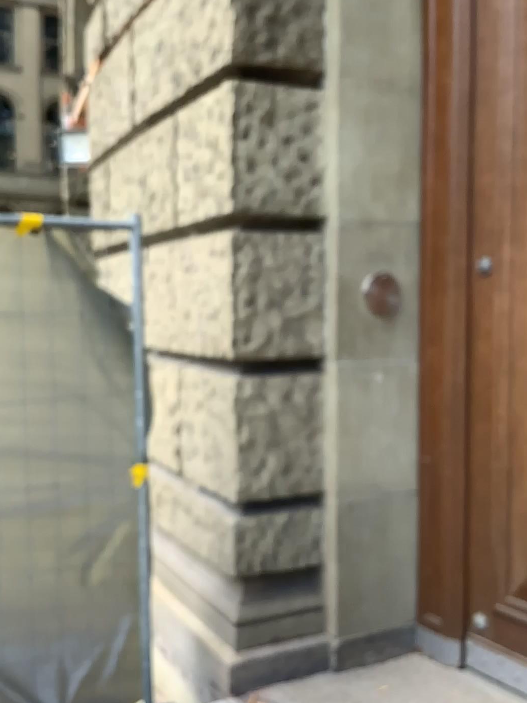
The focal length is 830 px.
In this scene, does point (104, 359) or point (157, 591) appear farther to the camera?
point (157, 591)

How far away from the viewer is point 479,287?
2.93 meters

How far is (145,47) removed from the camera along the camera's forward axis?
3.62 m

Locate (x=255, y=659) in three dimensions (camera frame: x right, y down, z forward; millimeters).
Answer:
(-27, 1102, 2949)

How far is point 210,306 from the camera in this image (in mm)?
3028

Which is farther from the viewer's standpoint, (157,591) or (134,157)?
(134,157)

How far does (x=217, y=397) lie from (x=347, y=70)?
1.27 metres

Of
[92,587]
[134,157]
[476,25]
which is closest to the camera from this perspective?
[476,25]

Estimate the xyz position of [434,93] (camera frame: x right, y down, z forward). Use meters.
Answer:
(0.63, -0.95, 3.06)

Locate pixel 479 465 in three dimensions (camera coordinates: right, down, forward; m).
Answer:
(0.77, 0.41, 2.95)

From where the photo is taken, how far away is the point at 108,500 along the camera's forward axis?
121 inches

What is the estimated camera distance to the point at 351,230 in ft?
9.95

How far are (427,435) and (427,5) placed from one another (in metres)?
1.59

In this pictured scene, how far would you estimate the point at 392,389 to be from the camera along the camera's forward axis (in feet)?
10.2

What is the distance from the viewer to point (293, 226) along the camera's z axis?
2962 mm

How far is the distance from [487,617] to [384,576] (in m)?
0.40

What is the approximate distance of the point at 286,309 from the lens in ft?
9.72

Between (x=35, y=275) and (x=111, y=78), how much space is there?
6.12ft

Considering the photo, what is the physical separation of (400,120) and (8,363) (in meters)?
1.66

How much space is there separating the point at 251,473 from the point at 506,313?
40.9 inches

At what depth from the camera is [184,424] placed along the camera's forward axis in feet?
10.5

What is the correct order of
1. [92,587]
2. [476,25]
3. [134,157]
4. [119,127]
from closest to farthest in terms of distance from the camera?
[476,25]
[92,587]
[134,157]
[119,127]

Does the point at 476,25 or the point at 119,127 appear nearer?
the point at 476,25
